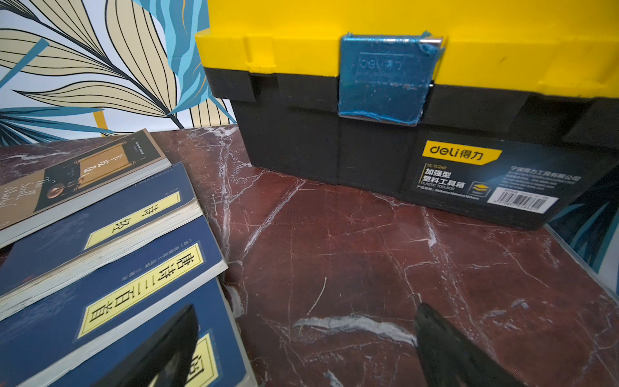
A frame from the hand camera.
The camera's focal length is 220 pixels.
Forward gap along the gripper's pointing direction between gripper tips and the navy book at [59, 331]?

About 1.5 inches

what sideways move puts the gripper in line with the navy book at [59, 331]?

7.4 inches left

Vertical misalignment, gripper frame, to the navy book at [59, 331]: how much and which way?

3.0 inches down

